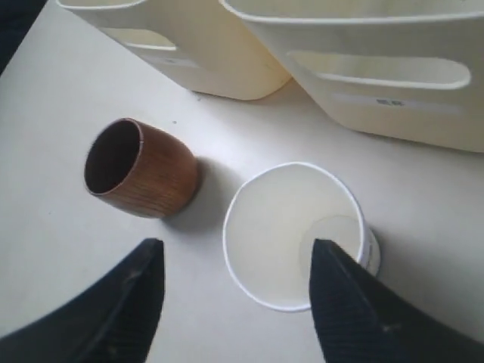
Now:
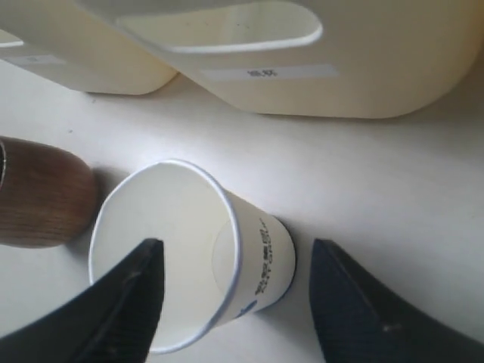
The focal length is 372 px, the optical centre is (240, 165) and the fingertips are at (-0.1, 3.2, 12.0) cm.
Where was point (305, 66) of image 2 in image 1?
[435, 104]
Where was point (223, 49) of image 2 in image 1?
[367, 81]
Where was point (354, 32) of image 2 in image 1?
out of view
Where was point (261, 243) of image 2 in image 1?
[369, 243]
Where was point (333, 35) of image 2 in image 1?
[476, 86]
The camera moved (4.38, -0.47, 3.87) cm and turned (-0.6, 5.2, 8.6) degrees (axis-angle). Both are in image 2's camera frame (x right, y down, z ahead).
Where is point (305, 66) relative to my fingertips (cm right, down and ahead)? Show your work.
Same point in image 1: (435, 104)
Lens distortion: small
Without the rotation = (435, 104) rotated by (0.6, -5.2, -8.6) degrees = (383, 78)
Disparity in x = 383 − 305 = 78 px
Pixels from centre = 383 − 240 = 143 px
Depth = (focal length × move right − pixels from centre × move ahead) ÷ disparity = (372 × 4.38 − 143 × 3.87) ÷ 78 = (1629.36 − 553.41) ÷ 78 = 1075.95 ÷ 78 = 13.8 cm
Right of the camera = (x − centre x) × depth ÷ focal length = (305 − 240) × 13.8 ÷ 372 = 2.4 cm
Down from the camera = (y − centre y) × depth ÷ focal length = (66 − 165) × 13.8 ÷ 372 = -3.7 cm
Offset = (right, down, depth) − fingertips = (2.4, -3.7, 13.8) − (-0.1, 3.2, 12.0) = (2.5, -6.9, 1.8) cm
Between the fingers? no
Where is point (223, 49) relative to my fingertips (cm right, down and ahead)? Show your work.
Same point in image 1: (367, 81)
Lens distortion: small
Without the rotation = (367, 81) rotated by (0.6, -5.2, -8.6) degrees = (317, 64)
Disparity in x = 317 − 223 = 94 px
Pixels from centre = 317 − 240 = 77 px
Depth = (focal length × move right − pixels from centre × move ahead) ÷ disparity = (372 × 4.38 − 77 × 3.87) ÷ 94 = (1629.36 − 297.99) ÷ 94 = 1331.37 ÷ 94 = 14.2 cm
Right of the camera = (x − centre x) × depth ÷ focal length = (223 − 240) × 14.2 ÷ 372 = -0.6 cm
Down from the camera = (y − centre y) × depth ÷ focal length = (49 − 165) × 14.2 ÷ 372 = -4.4 cm
Offset = (right, down, depth) − fingertips = (-0.6, -4.4, 14.2) − (-0.1, 3.2, 12.0) = (-0.5, -7.6, 2.2) cm
Between the fingers? no
